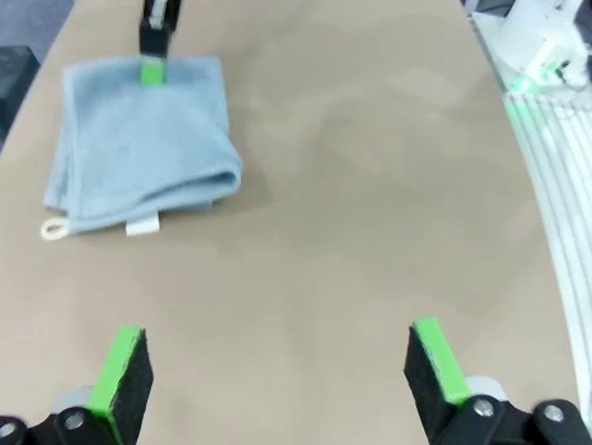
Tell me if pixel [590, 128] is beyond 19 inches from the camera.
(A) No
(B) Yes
(B)
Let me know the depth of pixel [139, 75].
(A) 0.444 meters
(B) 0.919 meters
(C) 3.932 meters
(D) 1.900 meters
(A)
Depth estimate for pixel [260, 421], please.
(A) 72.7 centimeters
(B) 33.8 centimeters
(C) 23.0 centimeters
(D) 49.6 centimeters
(B)
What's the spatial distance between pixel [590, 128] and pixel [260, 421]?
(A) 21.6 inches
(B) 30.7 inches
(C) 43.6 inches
(B)
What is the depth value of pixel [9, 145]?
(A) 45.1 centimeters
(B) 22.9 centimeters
(A)
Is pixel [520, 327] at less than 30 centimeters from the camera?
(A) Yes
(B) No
(B)
